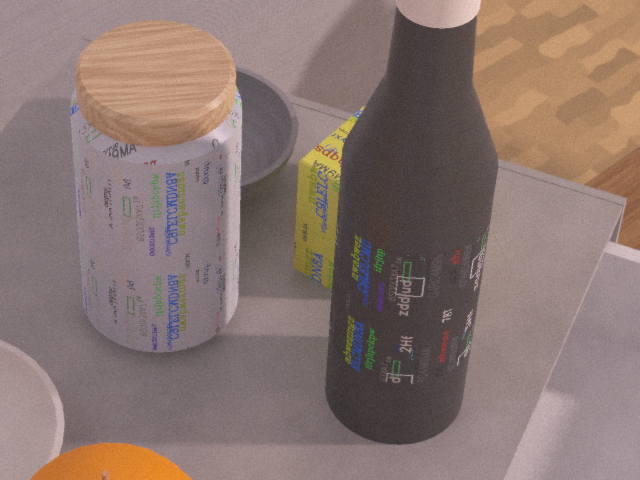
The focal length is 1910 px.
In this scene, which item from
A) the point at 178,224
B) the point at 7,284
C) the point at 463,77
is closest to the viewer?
the point at 463,77

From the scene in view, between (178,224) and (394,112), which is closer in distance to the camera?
(394,112)

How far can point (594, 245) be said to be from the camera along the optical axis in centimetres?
89.5

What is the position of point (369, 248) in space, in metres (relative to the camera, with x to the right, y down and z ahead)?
(0.019, 0.003, 0.730)

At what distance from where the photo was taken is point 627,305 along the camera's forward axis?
939mm

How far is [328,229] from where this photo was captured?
84.1 centimetres

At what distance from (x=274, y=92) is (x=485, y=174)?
222mm

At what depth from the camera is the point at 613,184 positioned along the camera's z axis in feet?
5.074

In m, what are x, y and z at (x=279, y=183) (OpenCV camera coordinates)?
(-0.019, -0.027, 0.914)

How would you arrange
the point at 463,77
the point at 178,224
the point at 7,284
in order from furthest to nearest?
the point at 7,284 → the point at 178,224 → the point at 463,77

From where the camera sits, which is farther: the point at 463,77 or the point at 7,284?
the point at 7,284

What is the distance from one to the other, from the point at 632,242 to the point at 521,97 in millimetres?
1568

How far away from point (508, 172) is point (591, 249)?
2.43 inches

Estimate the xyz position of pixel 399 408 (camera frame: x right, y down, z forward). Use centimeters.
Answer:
(3.3, 7.0, 78.9)

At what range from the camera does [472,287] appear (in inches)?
29.73

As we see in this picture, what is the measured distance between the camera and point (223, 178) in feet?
2.538

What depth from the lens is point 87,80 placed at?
75.1 centimetres

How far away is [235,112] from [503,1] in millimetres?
2500

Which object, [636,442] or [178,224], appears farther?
[636,442]

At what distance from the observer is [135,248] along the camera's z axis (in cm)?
78.3

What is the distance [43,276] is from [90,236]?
0.078 m

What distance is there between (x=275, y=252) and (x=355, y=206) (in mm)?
164

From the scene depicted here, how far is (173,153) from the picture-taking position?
29.51 inches
